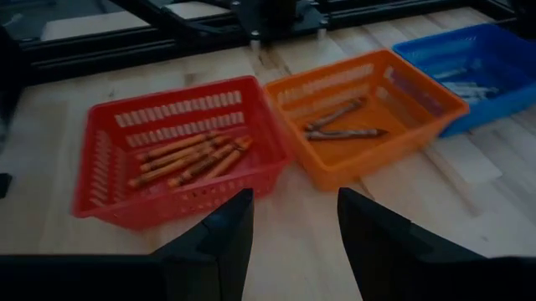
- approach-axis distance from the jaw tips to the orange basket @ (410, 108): 182 millimeters.
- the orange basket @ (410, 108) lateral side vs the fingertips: Right.
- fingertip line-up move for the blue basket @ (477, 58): 257 millimeters to the right; 47 millimeters up.
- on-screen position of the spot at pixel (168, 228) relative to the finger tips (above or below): Below.
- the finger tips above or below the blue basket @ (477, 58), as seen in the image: Below.
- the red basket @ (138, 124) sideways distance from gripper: 136 millimeters to the left.
